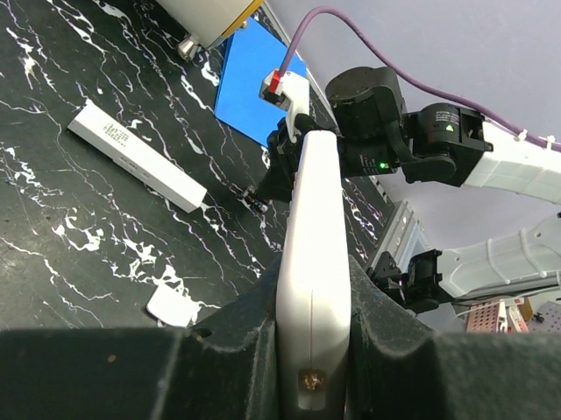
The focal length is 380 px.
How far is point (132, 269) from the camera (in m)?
0.39
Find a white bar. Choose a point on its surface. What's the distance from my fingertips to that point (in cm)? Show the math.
Where the fingertips would meet: pixel (315, 258), depth ~ 14.9 cm
White bar: pixel (95, 126), depth ~ 37.4 cm
Forward = object depth - fingertip depth = 37.4 - 14.9 = 22.5 cm
Right of the fingertips ~ -22.4 cm
Down from the fingertips ~ -10.5 cm
Straight-line distance = sqrt(forward**2 + right**2 + down**2) = sqrt(22.5**2 + (-22.4)**2 + (-10.5)**2) = 33.4 cm
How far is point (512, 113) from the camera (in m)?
0.71
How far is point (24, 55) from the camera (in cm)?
36.9
